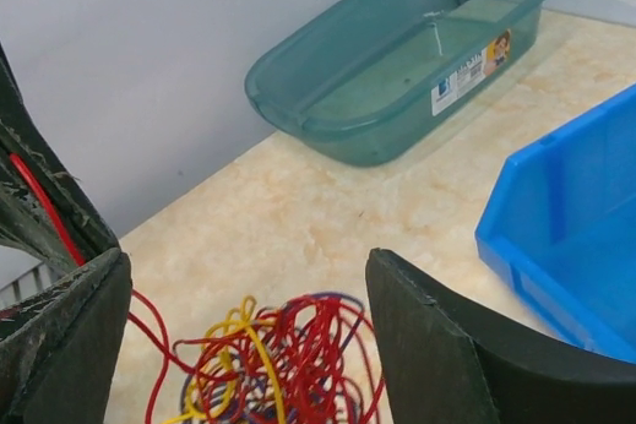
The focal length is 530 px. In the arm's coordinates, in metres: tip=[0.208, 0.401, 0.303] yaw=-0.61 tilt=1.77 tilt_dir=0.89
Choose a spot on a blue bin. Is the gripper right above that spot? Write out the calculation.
Blue bin: pixel (630, 228)
Where the gripper would land: below the picture
Gap right in the picture ~ 0.222 m
Gap up in the picture ~ 0.206 m
Picture right, in the arm's axes = (cos(yaw), sin(yaw)) = (cos(-0.61), sin(-0.61)) = (0.820, -0.573)
Picture up, in the arm's axes = (-sin(yaw), cos(yaw)) = (0.573, 0.820)
Move = gap right * picture right + gap up * picture up = 0.222 * (0.820, -0.573) + 0.206 * (0.573, 0.820) = (0.300, 0.042) m
New position = tip + move = (0.208, 0.401) + (0.300, 0.042) = (0.508, 0.443) m
Distance to move = sqrt(0.300**2 + 0.042**2) = 0.303 m
Lined up (within 0.02 m)? 0.303 >= 0.02, so no
